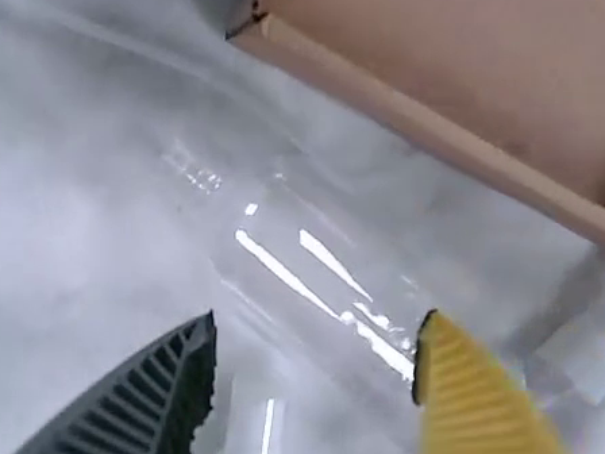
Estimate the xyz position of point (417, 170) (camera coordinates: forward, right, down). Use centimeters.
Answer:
(18.8, 3.5, -1.7)

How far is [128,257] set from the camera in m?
0.174

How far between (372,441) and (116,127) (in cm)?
13.3

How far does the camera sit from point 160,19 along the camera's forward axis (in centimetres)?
15.8

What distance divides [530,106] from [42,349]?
162 millimetres

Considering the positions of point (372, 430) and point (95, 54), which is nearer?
point (95, 54)

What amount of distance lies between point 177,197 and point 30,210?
0.040 metres

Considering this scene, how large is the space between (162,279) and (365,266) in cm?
6.3

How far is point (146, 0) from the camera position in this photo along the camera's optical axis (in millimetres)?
156

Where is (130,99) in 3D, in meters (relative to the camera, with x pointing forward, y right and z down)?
(0.162, -0.047, -0.035)

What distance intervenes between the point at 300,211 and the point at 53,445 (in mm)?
111

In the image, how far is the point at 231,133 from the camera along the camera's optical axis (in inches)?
6.74

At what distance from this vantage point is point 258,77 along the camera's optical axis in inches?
6.63

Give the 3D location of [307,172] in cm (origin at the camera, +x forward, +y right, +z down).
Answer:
(18.0, 0.1, -1.6)

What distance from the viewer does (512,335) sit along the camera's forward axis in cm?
21.2

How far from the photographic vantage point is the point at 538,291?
0.209 m

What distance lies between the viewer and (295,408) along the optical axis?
7.93 inches

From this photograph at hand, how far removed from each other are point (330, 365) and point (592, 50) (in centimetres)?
12.6

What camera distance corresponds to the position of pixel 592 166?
0.648ft

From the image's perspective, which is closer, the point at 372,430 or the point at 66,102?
the point at 66,102
